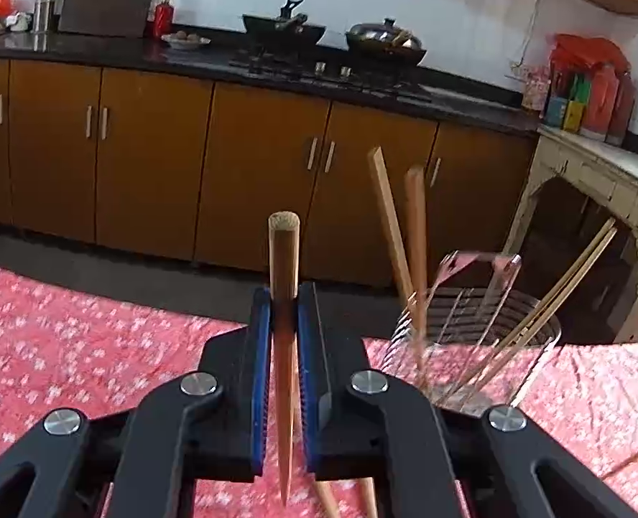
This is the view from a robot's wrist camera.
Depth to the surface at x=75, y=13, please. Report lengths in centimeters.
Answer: 145.9 cm.
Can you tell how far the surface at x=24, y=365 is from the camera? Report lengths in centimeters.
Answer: 33.3 cm.
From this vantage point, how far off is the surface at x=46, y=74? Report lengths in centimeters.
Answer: 116.2 cm.
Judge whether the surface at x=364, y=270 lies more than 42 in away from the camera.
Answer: Yes.
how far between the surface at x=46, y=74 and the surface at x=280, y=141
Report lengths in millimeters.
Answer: 829 mm.
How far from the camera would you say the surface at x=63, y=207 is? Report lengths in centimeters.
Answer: 141.3 cm.
